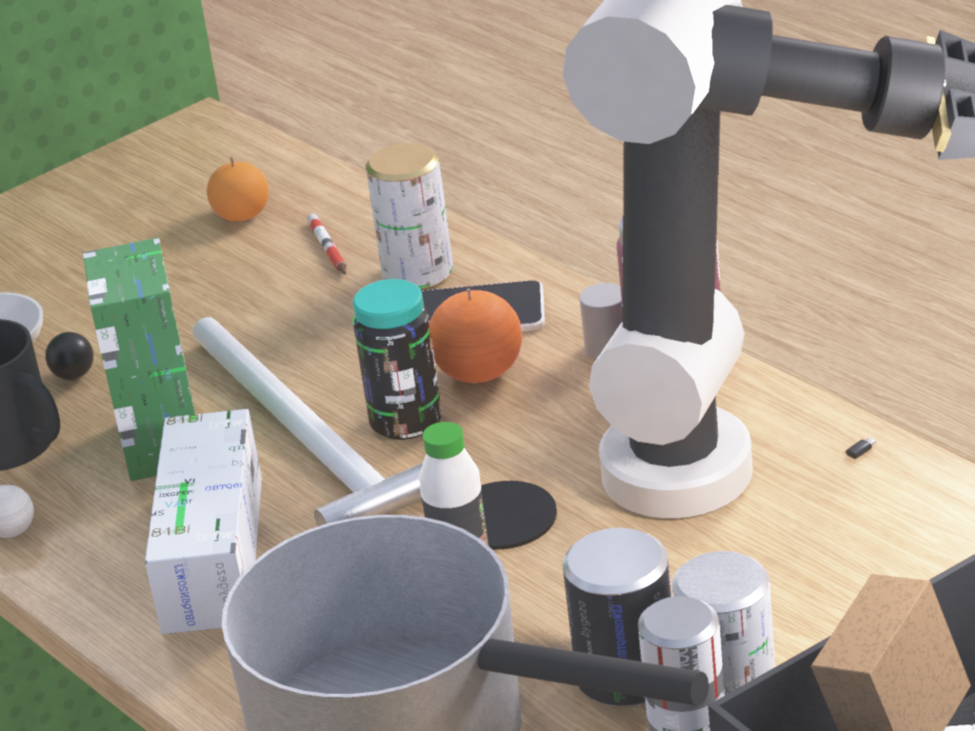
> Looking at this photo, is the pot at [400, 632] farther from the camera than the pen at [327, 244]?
no
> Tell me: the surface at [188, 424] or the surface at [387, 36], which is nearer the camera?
the surface at [188, 424]
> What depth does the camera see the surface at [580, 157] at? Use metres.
about 4.08m
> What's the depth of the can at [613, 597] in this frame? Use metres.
about 1.74m
